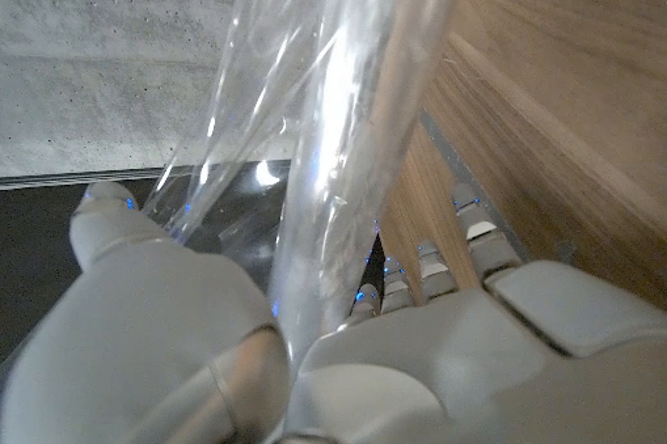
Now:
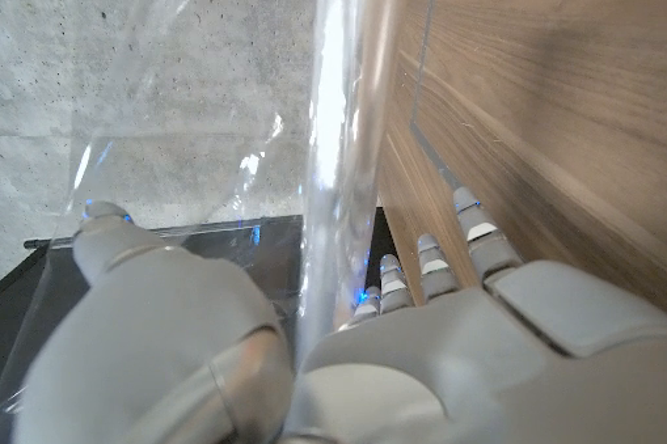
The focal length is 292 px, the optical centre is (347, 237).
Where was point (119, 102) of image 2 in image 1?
[42, 12]
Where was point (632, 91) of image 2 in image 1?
[634, 13]
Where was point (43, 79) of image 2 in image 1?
out of view
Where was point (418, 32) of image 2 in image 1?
out of view
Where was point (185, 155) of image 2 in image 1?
[133, 85]
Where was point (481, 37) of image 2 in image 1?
out of view
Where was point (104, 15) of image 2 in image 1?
out of view
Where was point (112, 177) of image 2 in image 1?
[45, 108]
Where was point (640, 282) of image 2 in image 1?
[611, 229]
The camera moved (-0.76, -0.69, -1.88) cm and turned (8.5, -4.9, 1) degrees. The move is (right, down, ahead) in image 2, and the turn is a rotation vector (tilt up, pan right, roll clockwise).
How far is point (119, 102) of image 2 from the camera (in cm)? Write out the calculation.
In image 1: (42, 12)
Lens distortion: small, but non-square pixels can throw off triangulation
Depth ≈ 65.9 cm
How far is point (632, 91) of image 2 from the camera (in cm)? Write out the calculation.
In image 1: (634, 13)
Lens distortion: small, but non-square pixels can throw off triangulation
Depth ≈ 16.5 cm
